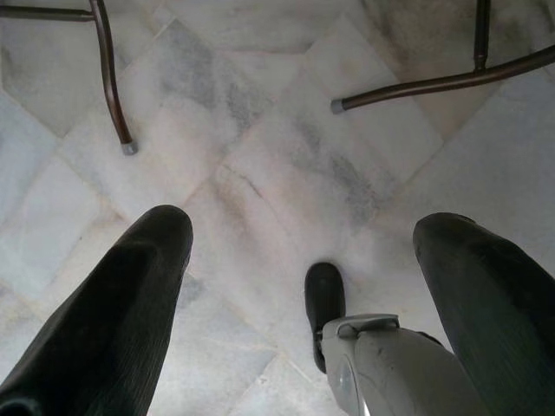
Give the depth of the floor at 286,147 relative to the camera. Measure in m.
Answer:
0.655
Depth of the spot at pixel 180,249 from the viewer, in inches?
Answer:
3.6
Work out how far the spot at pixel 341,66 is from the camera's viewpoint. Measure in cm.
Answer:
66.1
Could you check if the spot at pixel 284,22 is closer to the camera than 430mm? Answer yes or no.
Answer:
no
